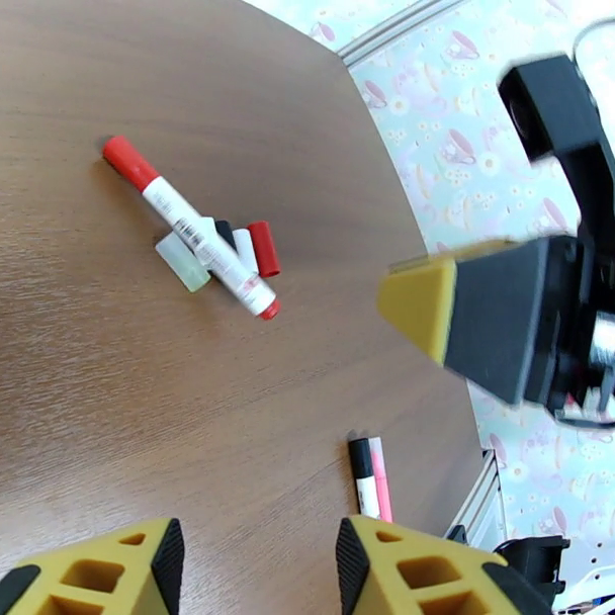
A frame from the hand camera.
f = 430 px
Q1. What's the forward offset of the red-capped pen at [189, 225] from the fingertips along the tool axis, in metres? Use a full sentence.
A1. To be level with the red-capped pen at [189, 225], the gripper must still advance 0.179 metres.

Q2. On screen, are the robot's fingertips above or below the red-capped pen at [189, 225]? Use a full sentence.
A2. In the photo, the robot's fingertips are below the red-capped pen at [189, 225].

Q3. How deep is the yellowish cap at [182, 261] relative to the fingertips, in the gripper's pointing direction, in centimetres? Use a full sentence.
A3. Projected onto the approach axis, the distance from the fingertips to the yellowish cap at [182, 261] comes to 17.7 centimetres.

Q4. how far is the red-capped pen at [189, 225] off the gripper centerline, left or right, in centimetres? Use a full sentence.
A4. In the left-right direction, the red-capped pen at [189, 225] is displaced from the claw by 4.5 centimetres left.

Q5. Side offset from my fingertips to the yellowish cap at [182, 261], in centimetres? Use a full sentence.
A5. The off-center distance of the yellowish cap at [182, 261] from the gripper centerline is 5.0 centimetres left.

